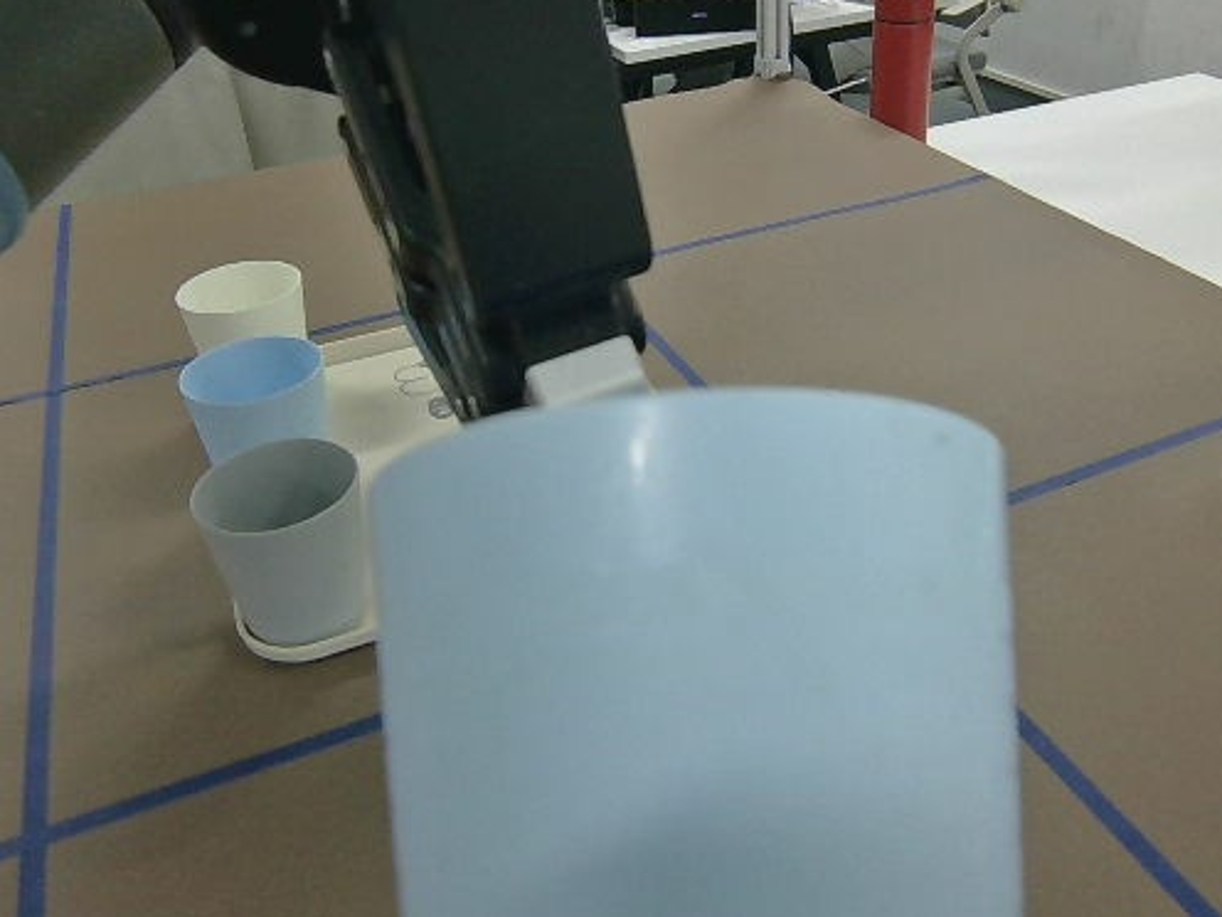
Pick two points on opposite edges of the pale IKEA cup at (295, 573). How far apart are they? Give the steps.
Real size ≈ 9.7 cm
Edge pixels: (264, 448), (312, 641)
Size in pixels = √((312 - 264)² + (641 - 448)²) = 199 px
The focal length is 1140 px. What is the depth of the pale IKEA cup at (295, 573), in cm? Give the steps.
Depth = focal length · real size / size in pixels = 1140 · 9.7 / 199 = 55.6 cm
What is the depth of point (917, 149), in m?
1.139
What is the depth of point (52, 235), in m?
1.046
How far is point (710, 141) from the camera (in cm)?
118.4
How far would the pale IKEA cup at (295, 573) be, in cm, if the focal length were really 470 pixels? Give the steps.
Depth = focal length · real size / size in pixels = 470 · 9.7 / 199 = 22.9 cm
